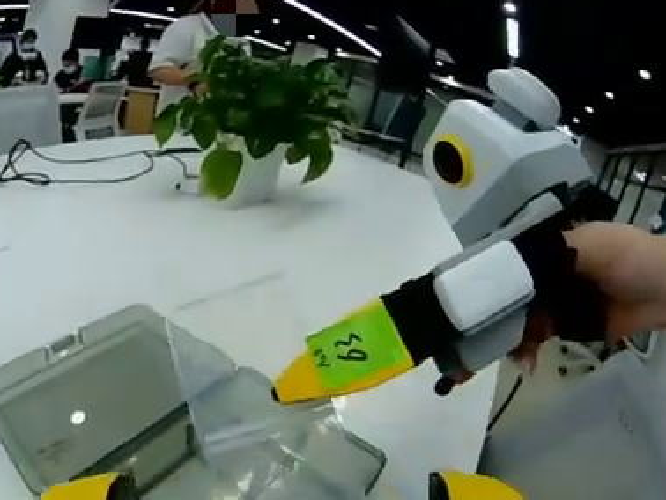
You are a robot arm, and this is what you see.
The estimated depth of the spot at pixel x=513, y=437 from the camera is two hundred seventy-nine millimetres.
The estimated depth of the spot at pixel x=104, y=113 from the camera is two thousand three hundred thirty-seven millimetres.
The estimated depth of the spot at pixel x=62, y=411 from the camera is one hundred sixty-eight millimetres.
The estimated depth of the spot at pixel x=499, y=305 from the camera is one hundred thirteen millimetres.
The estimated depth of the spot at pixel x=510, y=39 from the camera is three thousand nine hundred four millimetres.
The estimated depth of the spot at pixel x=540, y=324 from the camera is one hundred sixty-three millimetres.
The estimated distance from the spot at pixel x=62, y=411 to the spot at pixel x=510, y=39 is five thousand three hundred eighty-one millimetres.
The distance from the camera to the spot at pixel x=205, y=85 comes out to six hundred millimetres.
